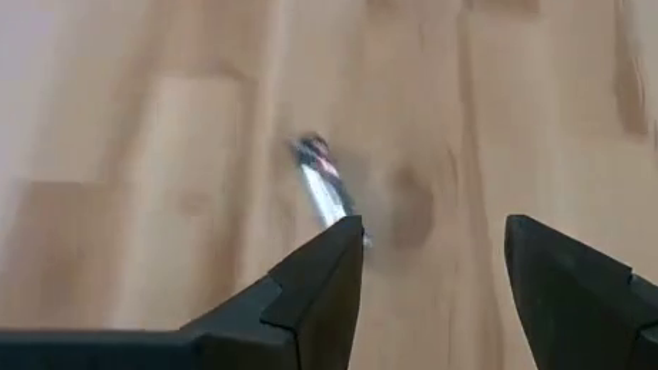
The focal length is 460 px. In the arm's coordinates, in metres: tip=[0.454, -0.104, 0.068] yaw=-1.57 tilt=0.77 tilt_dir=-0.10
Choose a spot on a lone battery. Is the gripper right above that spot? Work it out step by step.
Lone battery: at (321, 187)
Going straight down, the gripper lands at: (409, 284)
Offset right in the picture ≈ -0.035 m
Offset up in the picture ≈ 0.037 m
Picture right, in the arm's axes = (cos(yaw), sin(yaw)) = (cos(-1.57), sin(-1.57)) = (0.001, -1.000)
Picture up, in the arm's axes = (-sin(yaw), cos(yaw)) = (1.000, 0.001)
Move = offset right × picture right + offset up × picture up = -0.035 × (0.001, -1.000) + 0.037 × (1.000, 0.001) = (0.037, 0.035) m
Goal = tip + move = (0.454, -0.104) + (0.037, 0.035) = (0.491, -0.069) m
Distance to move = √(0.037² + 0.035²) = 0.051 m
Lined up (within 0.02 m)? 0.051 ≥ 0.02, so no
